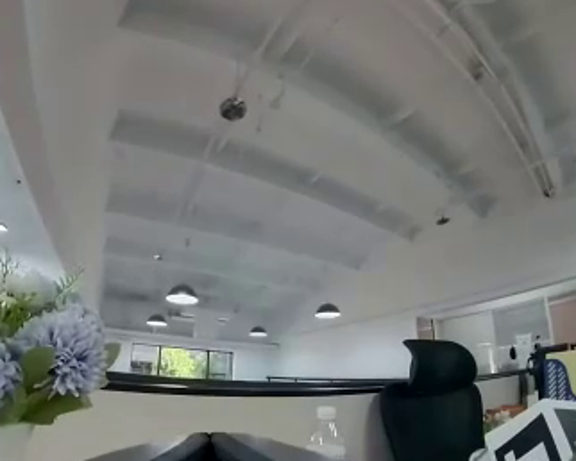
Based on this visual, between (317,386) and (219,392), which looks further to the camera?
(317,386)

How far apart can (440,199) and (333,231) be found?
181.4 cm

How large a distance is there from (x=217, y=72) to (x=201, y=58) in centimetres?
20.5

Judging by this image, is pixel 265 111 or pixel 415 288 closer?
pixel 265 111

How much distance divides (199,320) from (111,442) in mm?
5931

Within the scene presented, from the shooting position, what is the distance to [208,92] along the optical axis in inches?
103.13

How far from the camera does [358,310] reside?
565.9cm

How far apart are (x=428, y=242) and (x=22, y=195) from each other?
6.833m

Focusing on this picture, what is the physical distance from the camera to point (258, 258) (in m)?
5.338

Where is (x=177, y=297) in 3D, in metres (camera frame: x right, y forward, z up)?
(-1.581, 3.614, -0.945)

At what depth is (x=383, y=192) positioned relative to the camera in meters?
4.239

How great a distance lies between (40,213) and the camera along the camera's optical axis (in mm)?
1574

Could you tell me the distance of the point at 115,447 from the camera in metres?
0.294

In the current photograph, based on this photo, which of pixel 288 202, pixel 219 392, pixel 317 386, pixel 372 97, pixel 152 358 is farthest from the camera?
pixel 152 358

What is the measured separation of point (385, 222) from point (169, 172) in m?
3.601

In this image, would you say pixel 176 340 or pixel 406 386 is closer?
pixel 406 386

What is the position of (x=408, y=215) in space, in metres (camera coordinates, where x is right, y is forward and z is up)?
(2.045, 4.767, 0.305)

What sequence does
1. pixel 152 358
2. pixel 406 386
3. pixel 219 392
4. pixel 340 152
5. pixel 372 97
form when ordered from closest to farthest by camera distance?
pixel 219 392, pixel 406 386, pixel 372 97, pixel 340 152, pixel 152 358

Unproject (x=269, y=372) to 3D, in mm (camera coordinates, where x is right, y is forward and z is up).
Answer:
(-309, 5698, -3249)

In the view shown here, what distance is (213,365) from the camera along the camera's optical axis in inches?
209.23

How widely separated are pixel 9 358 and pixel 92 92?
2427mm

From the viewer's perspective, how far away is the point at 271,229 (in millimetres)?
4774

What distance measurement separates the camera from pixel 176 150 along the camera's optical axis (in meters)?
3.171
